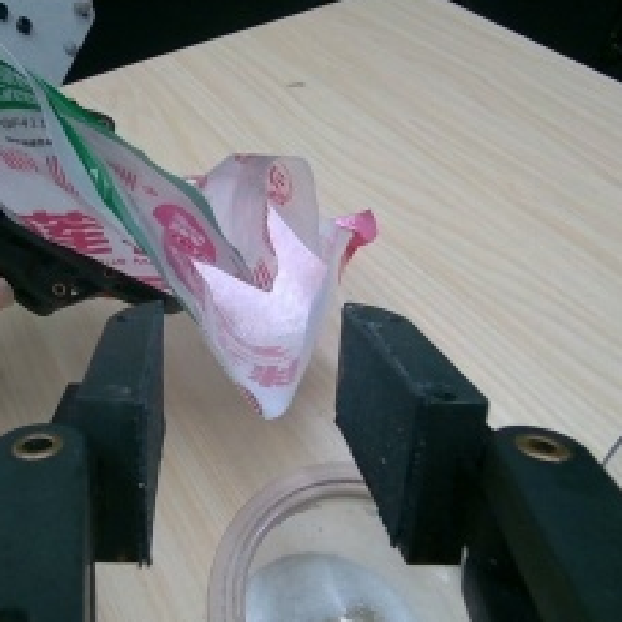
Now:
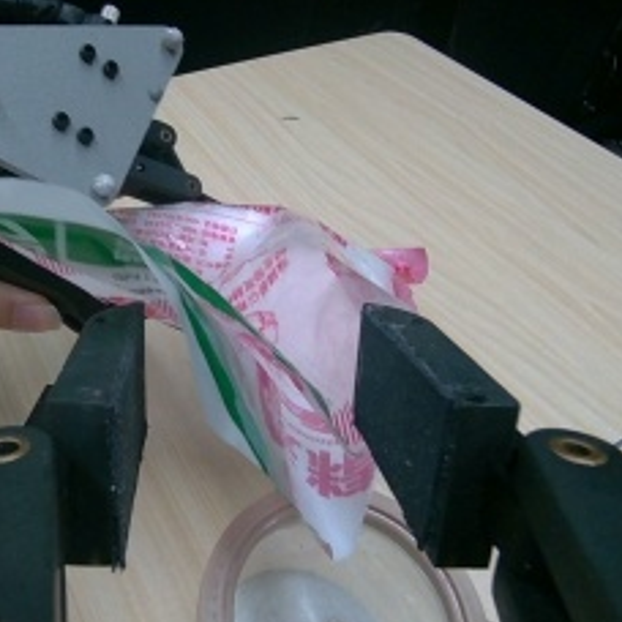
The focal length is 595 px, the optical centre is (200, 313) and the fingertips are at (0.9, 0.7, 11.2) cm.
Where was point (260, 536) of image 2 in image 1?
[272, 522]
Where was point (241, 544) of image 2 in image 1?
[251, 532]
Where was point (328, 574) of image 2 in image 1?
[353, 556]
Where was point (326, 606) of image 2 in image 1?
[352, 589]
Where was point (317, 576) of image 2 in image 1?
[341, 559]
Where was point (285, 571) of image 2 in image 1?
[306, 555]
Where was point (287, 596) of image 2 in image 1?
[310, 580]
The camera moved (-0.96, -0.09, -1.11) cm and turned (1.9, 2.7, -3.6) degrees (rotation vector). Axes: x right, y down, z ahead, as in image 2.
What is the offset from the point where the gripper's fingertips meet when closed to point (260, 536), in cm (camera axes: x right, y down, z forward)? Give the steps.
Match in image 1: (272, 522)
Lens distortion: small
With the camera's turn undone = (272, 522) rotated by (-1.9, -2.7, 3.6) degrees = (230, 547)
Disparity in x = 230 - 260 = -30 px
Pixels from centre = 230 - 200 = 30 px
Depth = (focal length * move right - pixels from centre * move ahead) / disparity = (595 * (-0.96) - 30 * (-1.11)) / (-30) = (-571.2 - (-33.3)) / (-30) = -537.9 / (-30) = 17.9 cm
Right of the camera = (x - centre x) * depth / focal length = (260 - 200) * 17.9 / 595 = 1.8 cm
Down from the camera = (y - centre y) * depth / focal length = (536 - 313) * 17.9 / 595 = 6.7 cm
Offset = (right, down, depth) - fingertips = (1.8, 6.7, 17.9) - (0.9, 0.7, 11.2) = (0.9, 6.0, 6.7) cm
If I closed now, would that point be between the fingertips? no
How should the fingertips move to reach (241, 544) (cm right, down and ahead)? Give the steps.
Match in image 1: (251, 532)
Lens distortion: small
With the camera's turn undone = (251, 532) rotated by (-1.9, -2.7, 3.6) degrees = (209, 556)
Disparity in x = 209 - 241 = -32 px
Pixels from centre = 209 - 200 = 9 px
Depth = (focal length * move right - pixels from centre * move ahead) / disparity = (595 * (-0.96) - 9 * (-1.11)) / (-32) = (-571.2 - (-9.99)) / (-32) = -561.21 / (-32) = 17.5 cm
Right of the camera = (x - centre x) * depth / focal length = (241 - 200) * 17.5 / 595 = 1.2 cm
Down from the camera = (y - centre y) * depth / focal length = (544 - 313) * 17.5 / 595 = 6.8 cm
Offset = (right, down, depth) - fingertips = (1.2, 6.8, 17.5) - (0.9, 0.7, 11.2) = (0.3, 6.1, 6.3) cm
If I closed now, would that point be between the fingertips? no
